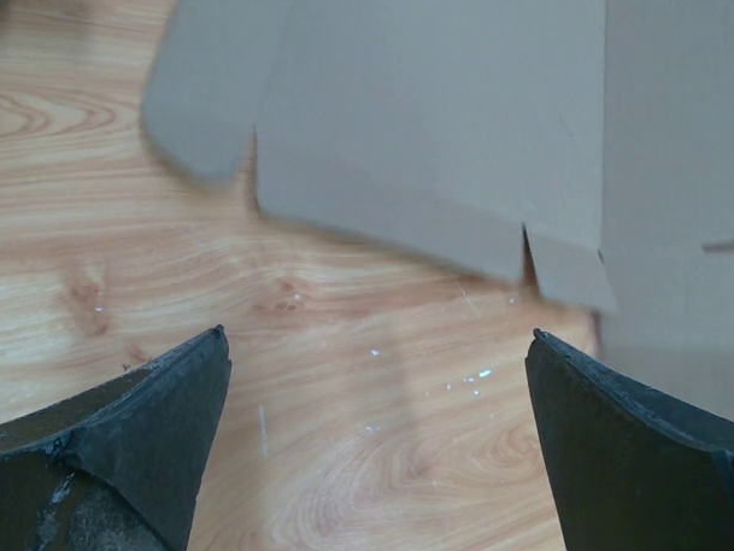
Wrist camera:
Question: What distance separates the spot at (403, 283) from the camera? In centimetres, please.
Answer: 30.1

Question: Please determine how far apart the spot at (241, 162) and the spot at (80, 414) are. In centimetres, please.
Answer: 22.0

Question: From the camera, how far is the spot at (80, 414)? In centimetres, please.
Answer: 8.7

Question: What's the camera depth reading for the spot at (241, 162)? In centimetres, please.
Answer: 28.8

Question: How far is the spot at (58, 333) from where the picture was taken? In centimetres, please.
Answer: 22.5

